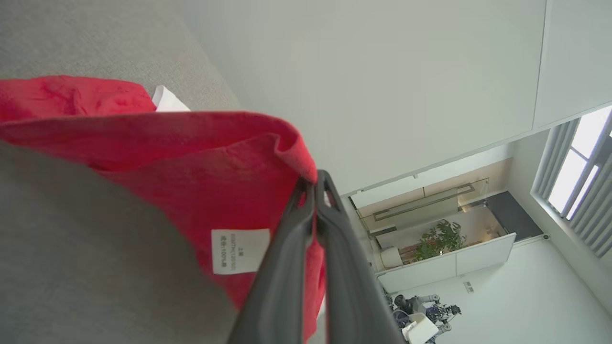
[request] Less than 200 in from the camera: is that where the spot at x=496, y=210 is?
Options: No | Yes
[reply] Yes
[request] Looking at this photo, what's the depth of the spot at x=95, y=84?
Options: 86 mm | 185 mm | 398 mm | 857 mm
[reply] 185 mm
